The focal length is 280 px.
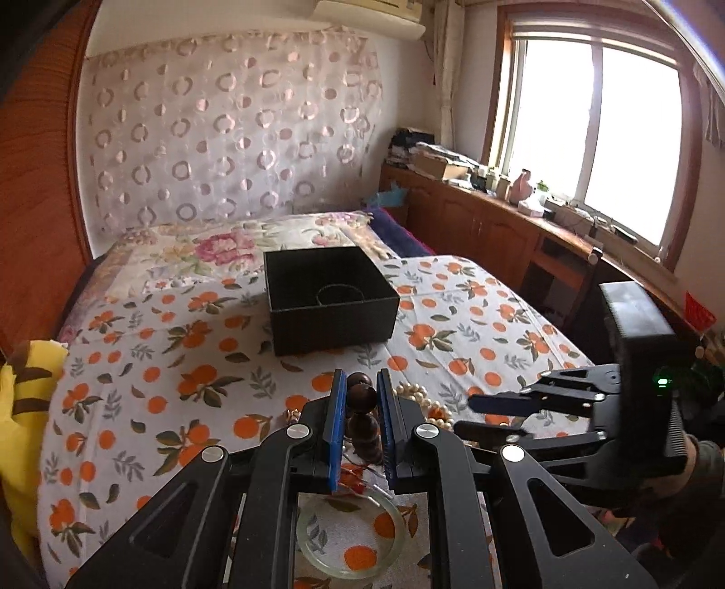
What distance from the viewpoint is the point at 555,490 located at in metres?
0.046

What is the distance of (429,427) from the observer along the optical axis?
0.079 metres

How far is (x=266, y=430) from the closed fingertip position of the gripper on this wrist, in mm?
121

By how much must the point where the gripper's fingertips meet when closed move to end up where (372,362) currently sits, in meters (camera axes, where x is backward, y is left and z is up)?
(-0.147, -0.011, -0.019)

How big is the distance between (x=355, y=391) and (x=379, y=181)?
239.2 centimetres

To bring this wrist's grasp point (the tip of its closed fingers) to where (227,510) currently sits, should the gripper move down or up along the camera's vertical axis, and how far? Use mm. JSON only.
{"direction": "down", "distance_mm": 17}

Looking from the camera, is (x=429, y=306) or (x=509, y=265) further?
(x=509, y=265)

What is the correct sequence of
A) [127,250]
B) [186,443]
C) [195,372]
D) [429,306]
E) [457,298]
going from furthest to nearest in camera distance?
1. [127,250]
2. [457,298]
3. [429,306]
4. [195,372]
5. [186,443]

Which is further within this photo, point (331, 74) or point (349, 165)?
point (349, 165)

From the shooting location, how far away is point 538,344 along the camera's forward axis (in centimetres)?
32.8

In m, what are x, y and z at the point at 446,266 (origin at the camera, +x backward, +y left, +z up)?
(-0.480, -0.151, 0.075)

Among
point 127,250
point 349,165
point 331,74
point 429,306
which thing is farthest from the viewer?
point 349,165

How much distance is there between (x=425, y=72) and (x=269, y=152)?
152.4cm

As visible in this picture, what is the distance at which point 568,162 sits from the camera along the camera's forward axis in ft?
4.011

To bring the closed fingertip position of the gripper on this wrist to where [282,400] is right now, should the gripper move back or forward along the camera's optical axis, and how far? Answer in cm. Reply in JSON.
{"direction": "forward", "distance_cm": 9.7}

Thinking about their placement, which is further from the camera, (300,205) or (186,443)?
(300,205)

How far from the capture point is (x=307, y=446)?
74 mm

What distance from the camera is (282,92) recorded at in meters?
1.472

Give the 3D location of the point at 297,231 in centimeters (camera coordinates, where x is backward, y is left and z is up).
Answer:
(-123.0, 29.8, 35.7)

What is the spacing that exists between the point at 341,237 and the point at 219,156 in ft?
4.051

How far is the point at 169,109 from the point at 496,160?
2.374 meters

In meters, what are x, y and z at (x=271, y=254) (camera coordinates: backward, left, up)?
(-0.327, 0.112, 0.067)

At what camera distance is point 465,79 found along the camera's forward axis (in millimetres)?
1526

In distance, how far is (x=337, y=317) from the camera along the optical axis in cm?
26.1

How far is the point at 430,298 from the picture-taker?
0.387 m

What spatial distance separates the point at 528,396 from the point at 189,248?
1.255 metres

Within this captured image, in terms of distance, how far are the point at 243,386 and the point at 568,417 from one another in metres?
0.338
